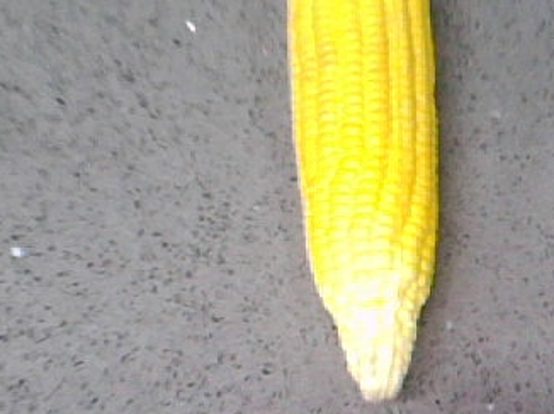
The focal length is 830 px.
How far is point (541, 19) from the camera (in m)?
0.335
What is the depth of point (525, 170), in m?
0.310
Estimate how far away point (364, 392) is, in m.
0.253
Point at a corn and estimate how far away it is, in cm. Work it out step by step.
Pixel: (361, 44)
Opposite edges: (299, 166), (435, 162)
Size in pixels = √((435 − 299)² + (166 − 162)²) = 136 px
Actual size ≈ 4.4 cm
Depth = focal length × actual size / size in pixels = 830 × 4.4 / 136 = 26.9 cm
